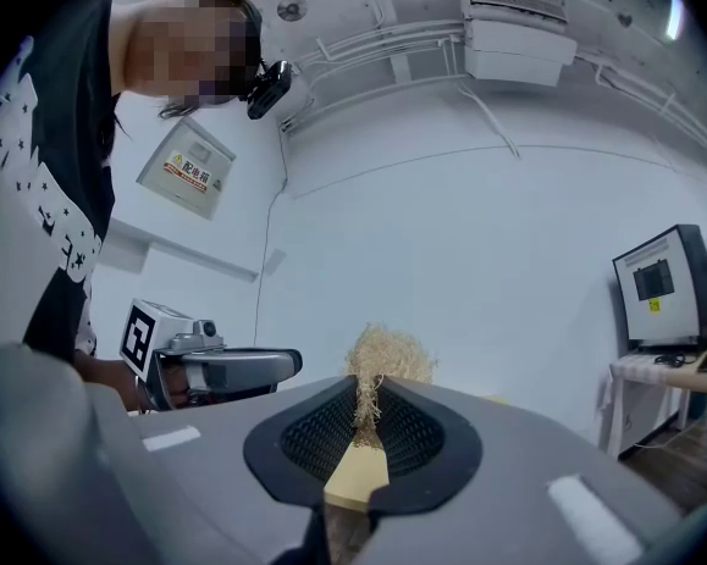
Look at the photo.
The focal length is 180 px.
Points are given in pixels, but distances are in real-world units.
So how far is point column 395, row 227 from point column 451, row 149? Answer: 67.8 centimeters
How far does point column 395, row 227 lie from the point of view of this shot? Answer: 98.8 centimeters
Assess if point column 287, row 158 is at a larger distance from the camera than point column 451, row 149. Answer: Yes
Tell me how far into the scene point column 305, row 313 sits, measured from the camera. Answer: 110.7 centimeters
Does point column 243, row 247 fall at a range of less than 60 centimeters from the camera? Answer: No
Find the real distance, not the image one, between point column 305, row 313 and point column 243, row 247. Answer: 59.4 centimeters
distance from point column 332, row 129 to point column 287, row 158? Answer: 49.8 centimeters
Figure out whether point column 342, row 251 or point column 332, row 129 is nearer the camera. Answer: Point column 342, row 251
